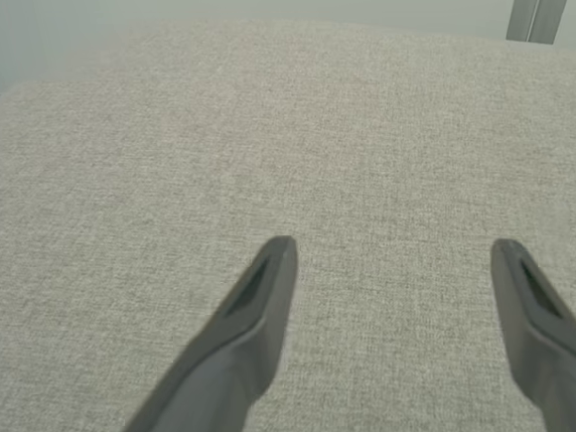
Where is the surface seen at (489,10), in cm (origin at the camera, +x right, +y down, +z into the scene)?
(28.8, -30.0, 66.4)

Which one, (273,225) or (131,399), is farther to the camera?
(273,225)

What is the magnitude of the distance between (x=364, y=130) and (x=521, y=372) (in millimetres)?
213

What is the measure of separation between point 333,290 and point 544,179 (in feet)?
0.426

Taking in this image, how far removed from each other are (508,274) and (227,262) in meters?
0.142

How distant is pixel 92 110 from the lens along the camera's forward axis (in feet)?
1.055

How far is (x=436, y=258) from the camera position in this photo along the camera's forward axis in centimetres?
20.1

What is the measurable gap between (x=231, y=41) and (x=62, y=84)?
4.90 inches

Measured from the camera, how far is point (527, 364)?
75 millimetres

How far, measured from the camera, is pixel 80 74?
1.220ft

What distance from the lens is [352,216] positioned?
0.224m

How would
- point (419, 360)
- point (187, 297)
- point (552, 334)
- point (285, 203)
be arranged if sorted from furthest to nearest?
point (285, 203) → point (187, 297) → point (419, 360) → point (552, 334)

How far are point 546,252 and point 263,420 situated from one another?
13.6cm

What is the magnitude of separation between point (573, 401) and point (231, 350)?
52 mm

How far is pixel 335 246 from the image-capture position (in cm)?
21.1

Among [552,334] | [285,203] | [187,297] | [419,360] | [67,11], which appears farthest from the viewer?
[67,11]

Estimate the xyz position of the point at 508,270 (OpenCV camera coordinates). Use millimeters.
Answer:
(42, 10, 87)

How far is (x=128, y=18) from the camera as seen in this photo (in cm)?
82.0

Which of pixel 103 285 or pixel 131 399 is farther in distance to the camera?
pixel 103 285

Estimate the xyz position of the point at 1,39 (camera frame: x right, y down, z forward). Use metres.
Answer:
(-0.479, -0.299, 0.907)

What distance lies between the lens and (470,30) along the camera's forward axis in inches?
26.98

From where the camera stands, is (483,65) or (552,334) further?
(483,65)

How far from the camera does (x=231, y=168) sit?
0.260 meters
